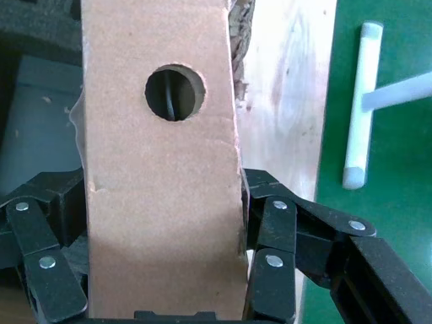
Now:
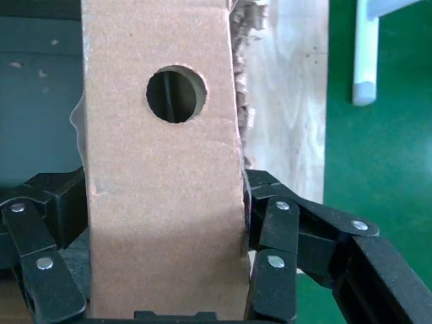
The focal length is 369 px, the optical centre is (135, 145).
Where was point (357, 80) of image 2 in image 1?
[348, 164]
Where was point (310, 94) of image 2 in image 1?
[303, 170]
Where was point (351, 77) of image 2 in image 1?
[343, 161]
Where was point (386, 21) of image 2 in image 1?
[379, 115]
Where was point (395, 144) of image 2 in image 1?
[380, 231]
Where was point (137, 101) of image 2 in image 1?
moved
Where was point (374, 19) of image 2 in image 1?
[367, 112]
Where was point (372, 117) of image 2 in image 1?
[360, 201]
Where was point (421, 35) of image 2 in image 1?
[410, 133]
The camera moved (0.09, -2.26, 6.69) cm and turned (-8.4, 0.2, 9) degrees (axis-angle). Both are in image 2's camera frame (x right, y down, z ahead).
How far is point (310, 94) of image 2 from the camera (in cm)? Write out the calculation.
Match in image 1: (303, 170)
Lens distortion: small
Without the rotation = (303, 170) rotated by (8.4, -0.2, -9) degrees = (300, 89)
Shift in x = 300 - 310 = -10 px
Pixels from centre = 300 - 135 = 165 px
Depth = (focal length * move right - pixels from centre * move ahead) / shift = (369 * 0.09 - 165 * 6.69) / (-10) = (33.21 - 1103.85) / (-10) = -1070.64 / (-10) = 107.1 cm
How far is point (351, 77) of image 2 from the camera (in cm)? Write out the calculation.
Match in image 1: (343, 161)
Lens distortion: small
Without the rotation = (343, 161) rotated by (8.4, -0.2, -9) degrees = (339, 74)
Shift in x = 339 - 351 = -12 px
Pixels from centre = 339 - 135 = 204 px
Depth = (focal length * move right - pixels from centre * move ahead) / shift = (369 * 0.09 - 204 * 6.69) / (-12) = (33.21 - 1364.76) / (-12) = -1331.55 / (-12) = 111.0 cm
